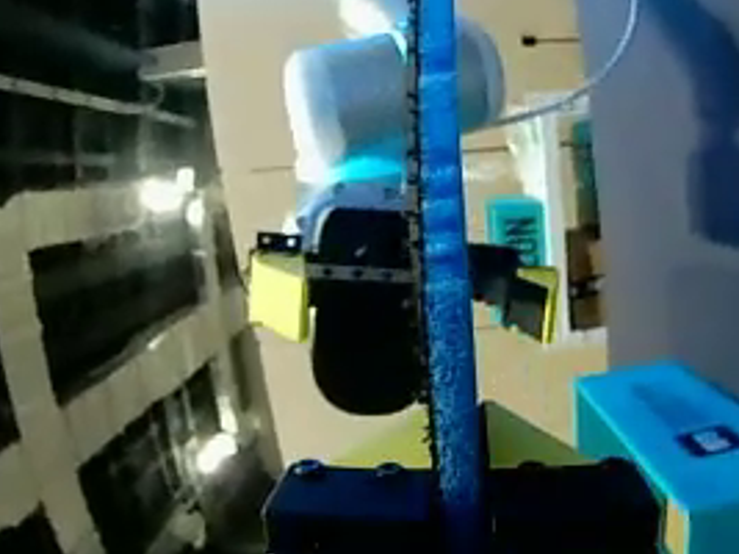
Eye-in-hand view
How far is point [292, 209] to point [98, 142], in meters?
4.019 m.

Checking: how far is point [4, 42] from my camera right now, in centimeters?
404.8 cm.

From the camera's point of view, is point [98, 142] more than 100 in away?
Yes.

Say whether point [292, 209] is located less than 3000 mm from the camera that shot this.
Yes.

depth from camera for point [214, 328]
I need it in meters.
7.316 m.

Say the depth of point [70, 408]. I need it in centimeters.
496.0 cm.

